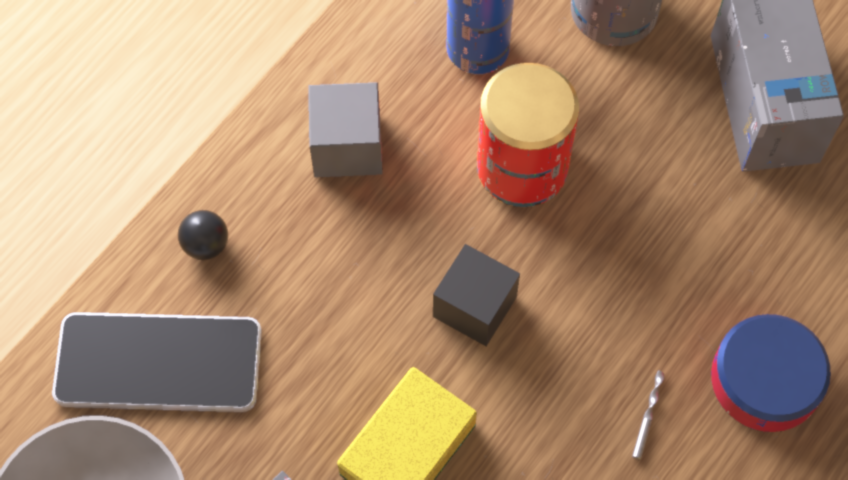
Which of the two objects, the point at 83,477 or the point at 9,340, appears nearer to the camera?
the point at 83,477

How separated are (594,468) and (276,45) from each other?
101.8cm

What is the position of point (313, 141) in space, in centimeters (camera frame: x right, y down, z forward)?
(-8.6, -7.7, 121.4)

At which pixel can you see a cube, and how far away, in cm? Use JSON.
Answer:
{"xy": [345, 129], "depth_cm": 121.8}

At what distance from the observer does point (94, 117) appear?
1.988 metres

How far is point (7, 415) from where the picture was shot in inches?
46.54

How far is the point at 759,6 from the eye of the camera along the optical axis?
1.233 metres

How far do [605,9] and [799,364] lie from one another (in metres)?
0.326

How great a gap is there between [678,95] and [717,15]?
0.239ft

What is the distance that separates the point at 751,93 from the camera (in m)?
1.207

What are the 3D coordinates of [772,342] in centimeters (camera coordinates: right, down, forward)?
(26.2, 7.7, 116.7)

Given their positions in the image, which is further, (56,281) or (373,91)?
(56,281)

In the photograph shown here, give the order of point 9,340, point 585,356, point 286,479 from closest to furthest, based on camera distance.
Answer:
point 286,479 < point 585,356 < point 9,340

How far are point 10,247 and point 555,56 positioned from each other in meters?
0.884

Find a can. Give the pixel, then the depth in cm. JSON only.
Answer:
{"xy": [770, 373], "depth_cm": 115.7}

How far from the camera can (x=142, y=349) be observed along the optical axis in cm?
119.5

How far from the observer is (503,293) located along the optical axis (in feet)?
3.836

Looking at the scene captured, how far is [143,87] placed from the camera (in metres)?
2.006

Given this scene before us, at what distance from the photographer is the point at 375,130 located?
1.217 meters
